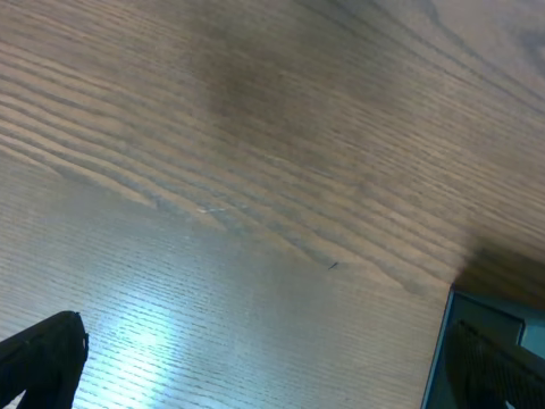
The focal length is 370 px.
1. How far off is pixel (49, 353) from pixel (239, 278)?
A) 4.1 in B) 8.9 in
B
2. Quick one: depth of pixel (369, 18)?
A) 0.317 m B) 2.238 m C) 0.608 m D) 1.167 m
A
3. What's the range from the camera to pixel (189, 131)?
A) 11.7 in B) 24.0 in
A
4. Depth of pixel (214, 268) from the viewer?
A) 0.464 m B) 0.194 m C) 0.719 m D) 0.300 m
D
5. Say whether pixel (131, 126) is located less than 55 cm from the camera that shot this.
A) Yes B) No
A
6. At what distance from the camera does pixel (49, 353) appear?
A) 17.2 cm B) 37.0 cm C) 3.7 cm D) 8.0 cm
D
